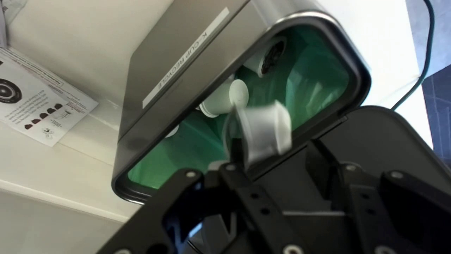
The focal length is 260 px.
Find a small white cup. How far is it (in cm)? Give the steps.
Pixel: (259, 64)
Endpoints: (252, 70), (286, 40)
Size in pixels = √((286 − 252)² + (70 − 40)²) = 45 px
Real size ≈ 4.8 cm
Depth = focal length × real size / size in pixels = 260 × 4.8 / 45 = 27.7 cm
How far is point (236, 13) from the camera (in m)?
0.189
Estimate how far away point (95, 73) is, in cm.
38.2
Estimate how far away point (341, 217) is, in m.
0.094
